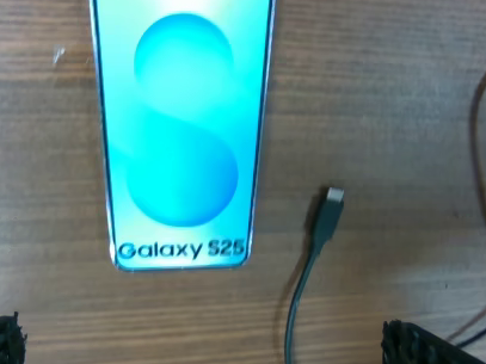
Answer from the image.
### how far up or down should you move the gripper, in its own frame, to line up on the phone @ column 182, row 36? Tell me briefly.
Roughly 0.064 meters up.

### Should you shift left or right to be lined up with the phone @ column 182, row 36? Tell me briefly.
Left, no doubt.

### Along the direction of approach, how far does the phone @ column 182, row 36 lie ahead of the tips? Tell me briefly.
0.096 meters in the pointing direction.

